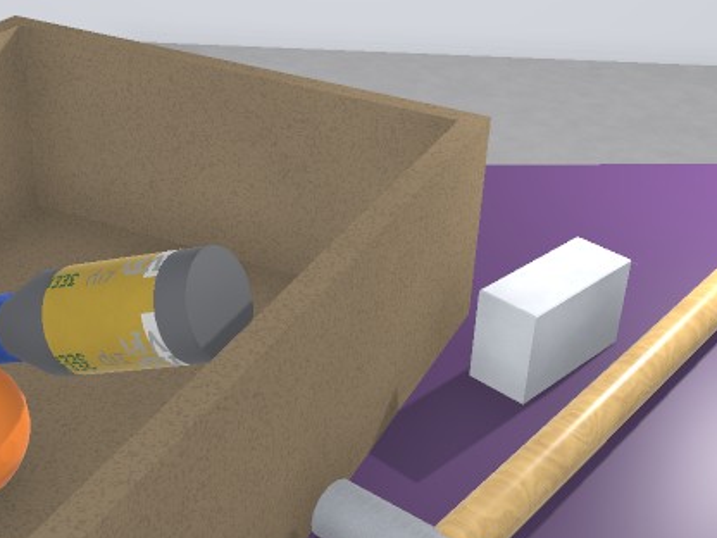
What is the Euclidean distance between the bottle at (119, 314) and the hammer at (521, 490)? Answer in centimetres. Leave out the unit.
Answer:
18.5
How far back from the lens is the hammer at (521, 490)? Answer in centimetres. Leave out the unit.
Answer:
49.5
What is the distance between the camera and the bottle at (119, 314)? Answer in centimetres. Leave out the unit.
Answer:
45.1
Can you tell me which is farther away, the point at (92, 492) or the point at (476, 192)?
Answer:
point at (476, 192)
